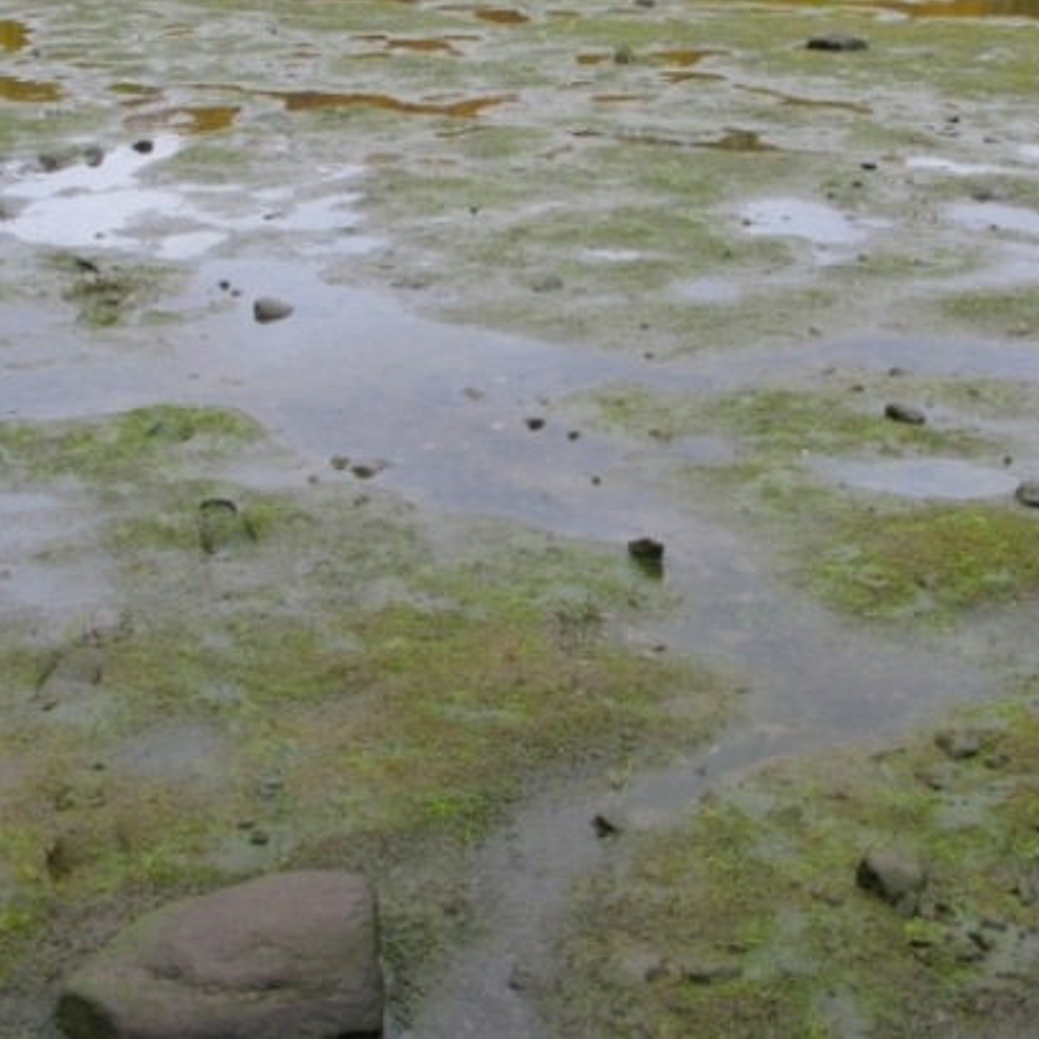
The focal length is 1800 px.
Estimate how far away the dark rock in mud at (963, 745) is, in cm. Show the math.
Edge pixels: (935, 744), (992, 745)
Real size: about 17.1 cm
Apparent size = sqrt((992 - 935)^2 + (745 - 744)^2) = 57 px
Depth = focal length * real size / apparent size = 1800 * 17.1 / 57 = 540.0 cm
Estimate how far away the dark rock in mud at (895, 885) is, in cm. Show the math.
Edge pixels: (859, 858), (924, 893)
Real size: about 19.0 cm
Apparent size = sqrt((924 - 859)^2 + (893 - 858)^2) = 74 px
Depth = focal length * real size / apparent size = 1800 * 19.0 / 74 = 462.2 cm
